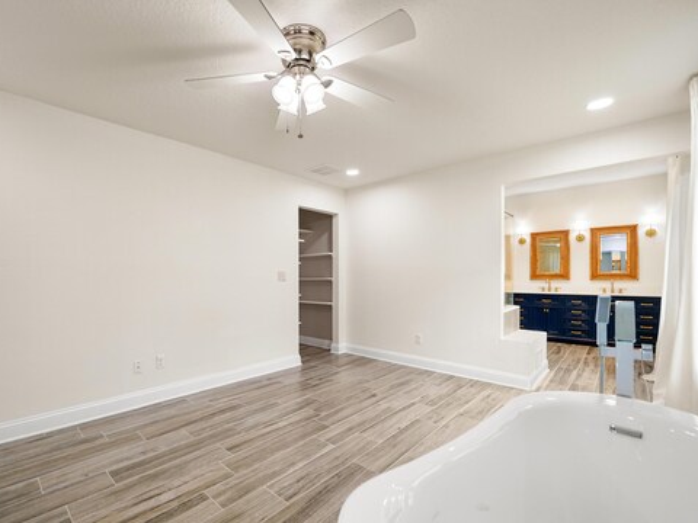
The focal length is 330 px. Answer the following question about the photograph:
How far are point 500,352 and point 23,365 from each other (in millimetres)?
4199

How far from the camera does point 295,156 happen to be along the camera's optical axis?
355cm

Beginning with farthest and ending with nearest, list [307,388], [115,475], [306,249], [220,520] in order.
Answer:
1. [306,249]
2. [307,388]
3. [115,475]
4. [220,520]

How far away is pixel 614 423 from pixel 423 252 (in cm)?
273

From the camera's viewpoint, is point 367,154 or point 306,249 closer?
point 367,154

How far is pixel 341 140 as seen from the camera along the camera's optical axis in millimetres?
3163

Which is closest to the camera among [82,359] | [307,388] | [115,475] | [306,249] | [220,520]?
[220,520]

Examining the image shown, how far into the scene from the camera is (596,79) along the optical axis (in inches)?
92.1

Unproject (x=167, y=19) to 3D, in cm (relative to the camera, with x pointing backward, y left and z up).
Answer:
(-157, 92, 122)

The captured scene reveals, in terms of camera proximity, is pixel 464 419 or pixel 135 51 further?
pixel 464 419

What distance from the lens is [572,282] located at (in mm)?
6015

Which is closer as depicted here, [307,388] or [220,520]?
[220,520]

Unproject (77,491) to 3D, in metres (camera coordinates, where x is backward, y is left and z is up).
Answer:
(-1.62, 1.46, -1.23)

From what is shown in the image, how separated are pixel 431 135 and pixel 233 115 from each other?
5.86ft

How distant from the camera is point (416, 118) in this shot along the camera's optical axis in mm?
2783

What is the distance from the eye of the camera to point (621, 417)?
1.72m

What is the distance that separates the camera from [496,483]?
148cm

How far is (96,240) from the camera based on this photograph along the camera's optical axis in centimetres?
252

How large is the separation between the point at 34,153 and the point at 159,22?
1566mm

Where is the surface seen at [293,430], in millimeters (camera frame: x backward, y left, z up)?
(-2425, 435, -1259)

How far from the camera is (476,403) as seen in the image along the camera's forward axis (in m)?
3.11

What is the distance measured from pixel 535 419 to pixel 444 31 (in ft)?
6.68

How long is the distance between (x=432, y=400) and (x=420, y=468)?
2145mm
